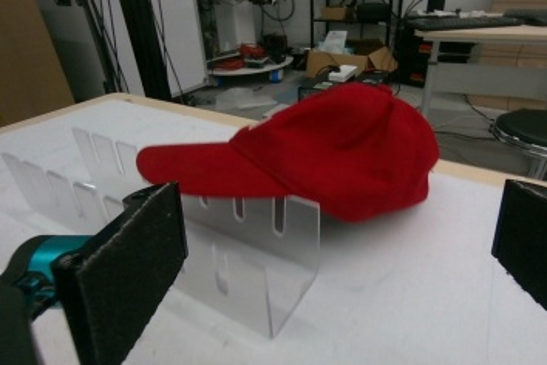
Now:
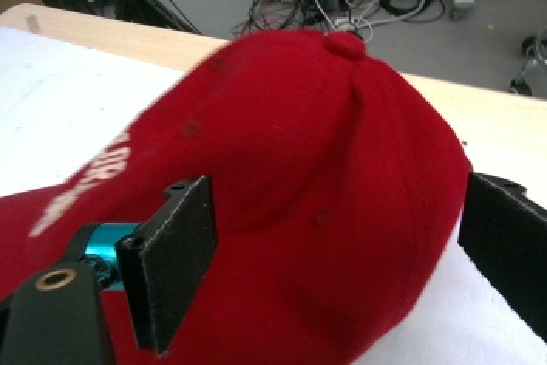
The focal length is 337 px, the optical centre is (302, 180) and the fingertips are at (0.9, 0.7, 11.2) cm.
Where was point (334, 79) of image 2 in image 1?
[382, 96]
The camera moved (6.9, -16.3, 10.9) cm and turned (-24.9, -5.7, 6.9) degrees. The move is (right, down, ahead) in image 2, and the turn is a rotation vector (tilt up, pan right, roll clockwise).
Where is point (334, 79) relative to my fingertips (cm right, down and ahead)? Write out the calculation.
Match in image 1: (382, 96)
Lens distortion: small
With the camera's turn undone = (382, 96) rotated by (24.9, 5.7, -6.9) degrees = (420, -114)
Shift in y = -114 - 79 = -193 px
Pixels from centre = -114 - 180 = -294 px
Depth = (focal length * move down - pixels from centre * move ahead) / shift = (337 * (-16.3) - (-294) * 10.9) / (-193) = (-5493.1 - (-3204.6)) / (-193) = -2288.5 / (-193) = 11.9 cm
Right of the camera = (x - centre x) * depth / focal length = (334 - 302) * 11.9 / 337 = 1.1 cm
Down from the camera = (y - centre y) * depth / focal length = (79 - 180) * 11.9 / 337 = -3.6 cm
From the fingertips = (right, down, depth) - fingertips = (1.1, -3.6, 11.9) - (0.9, 0.7, 11.2) = (0.2, -4.3, 0.7) cm
Is that point where the fingertips would close? no
